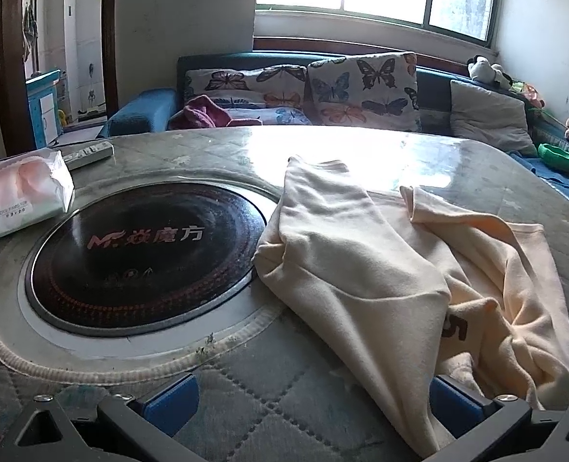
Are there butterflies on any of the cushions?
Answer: Yes, there are butterflies on the patterned cushions on the sofa.
What depth would a depth sensor at the camera report for the tabletop located at x=263, y=413?
Answer: 174 millimeters.
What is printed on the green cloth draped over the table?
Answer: The cloth is cream or beige, not green.
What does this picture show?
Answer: A table with a round black panel set into it and a crumpled beige cloth on top, with a blue sofa and patterned cushions behind, seen past a gripper's blue-padded fingers.
Tell me if the spot at pixel x=353, y=330 is beyond 530 millimeters from the camera. (yes/no)
Answer: No.
